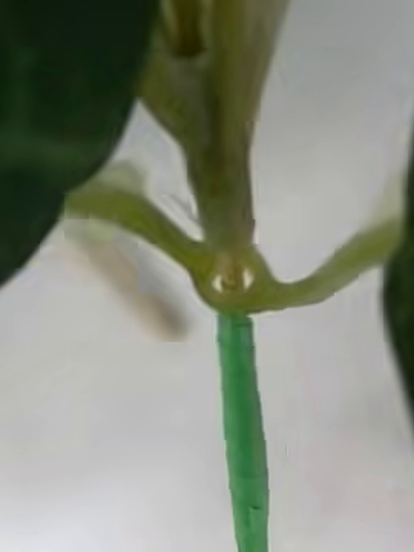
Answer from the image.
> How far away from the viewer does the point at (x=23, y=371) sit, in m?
0.173 m
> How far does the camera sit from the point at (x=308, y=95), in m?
0.129 m
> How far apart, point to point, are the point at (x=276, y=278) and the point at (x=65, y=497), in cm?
10.5 cm
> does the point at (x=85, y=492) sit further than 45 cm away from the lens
No
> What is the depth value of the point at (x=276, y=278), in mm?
147 mm
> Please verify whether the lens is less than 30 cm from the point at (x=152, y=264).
Yes
